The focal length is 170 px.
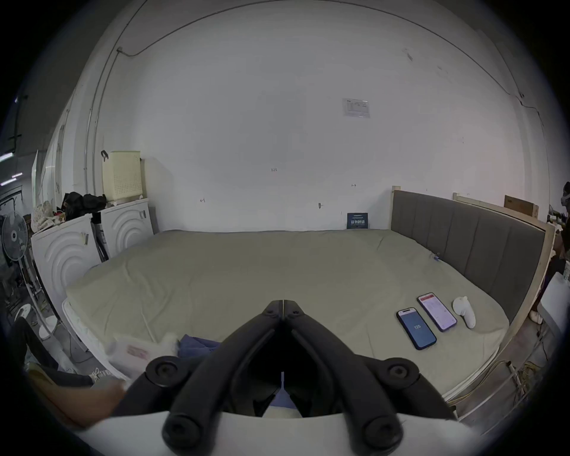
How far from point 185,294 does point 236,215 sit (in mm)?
892

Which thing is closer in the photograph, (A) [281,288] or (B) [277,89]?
(A) [281,288]

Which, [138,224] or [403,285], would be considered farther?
[138,224]

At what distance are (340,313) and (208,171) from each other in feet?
4.440

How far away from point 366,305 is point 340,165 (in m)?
1.033

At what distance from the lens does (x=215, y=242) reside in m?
1.075

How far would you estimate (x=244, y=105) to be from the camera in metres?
1.092

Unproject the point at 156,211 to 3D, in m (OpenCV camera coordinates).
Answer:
(-1.321, -0.169, 1.407)

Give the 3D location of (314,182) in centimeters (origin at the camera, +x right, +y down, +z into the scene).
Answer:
(22.5, -34.8, 123.1)

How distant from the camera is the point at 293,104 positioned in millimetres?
1073

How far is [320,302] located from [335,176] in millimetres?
986

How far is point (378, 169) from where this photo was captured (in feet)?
3.798

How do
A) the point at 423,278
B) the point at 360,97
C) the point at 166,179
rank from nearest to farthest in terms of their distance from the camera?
the point at 423,278 < the point at 360,97 < the point at 166,179

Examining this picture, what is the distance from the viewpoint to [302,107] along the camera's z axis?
3.529 ft

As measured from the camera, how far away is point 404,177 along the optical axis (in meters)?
1.148

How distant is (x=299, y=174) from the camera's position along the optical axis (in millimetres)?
1224

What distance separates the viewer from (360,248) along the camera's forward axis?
34.22 inches

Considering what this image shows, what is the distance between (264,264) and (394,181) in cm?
120.4

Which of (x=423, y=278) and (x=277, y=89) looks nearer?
(x=423, y=278)

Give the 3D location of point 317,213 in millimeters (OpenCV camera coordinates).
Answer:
(252, -116, 1290)

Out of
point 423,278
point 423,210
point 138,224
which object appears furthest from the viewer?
point 138,224

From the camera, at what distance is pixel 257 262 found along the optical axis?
2.564 feet

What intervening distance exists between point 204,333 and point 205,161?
4.256ft
